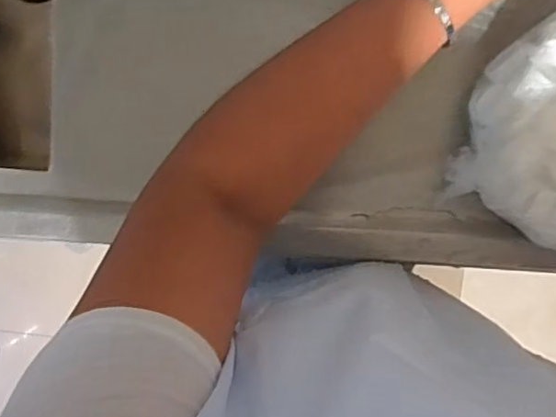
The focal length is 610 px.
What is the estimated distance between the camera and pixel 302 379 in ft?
0.836

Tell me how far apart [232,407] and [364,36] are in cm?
20.3

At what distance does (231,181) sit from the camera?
0.316 m

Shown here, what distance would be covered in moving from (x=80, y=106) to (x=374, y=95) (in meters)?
0.259

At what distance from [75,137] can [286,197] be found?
0.770 feet

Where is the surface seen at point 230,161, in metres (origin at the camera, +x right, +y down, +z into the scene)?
(-0.026, -0.024, 0.316)

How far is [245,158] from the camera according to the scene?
1.047 feet

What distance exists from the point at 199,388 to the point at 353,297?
113mm

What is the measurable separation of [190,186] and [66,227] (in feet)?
0.763

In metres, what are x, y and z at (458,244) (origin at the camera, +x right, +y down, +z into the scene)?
(0.145, 0.031, 0.509)

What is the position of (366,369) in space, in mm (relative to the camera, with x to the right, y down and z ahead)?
(34, 66, 245)

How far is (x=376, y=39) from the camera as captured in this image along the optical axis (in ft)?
1.093

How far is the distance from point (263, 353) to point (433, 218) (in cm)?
26.4

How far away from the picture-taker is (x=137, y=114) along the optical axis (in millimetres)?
504

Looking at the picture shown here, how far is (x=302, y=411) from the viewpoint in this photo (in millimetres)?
234

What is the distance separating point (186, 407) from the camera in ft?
0.753

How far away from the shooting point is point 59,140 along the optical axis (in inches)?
19.73

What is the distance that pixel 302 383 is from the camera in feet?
0.829
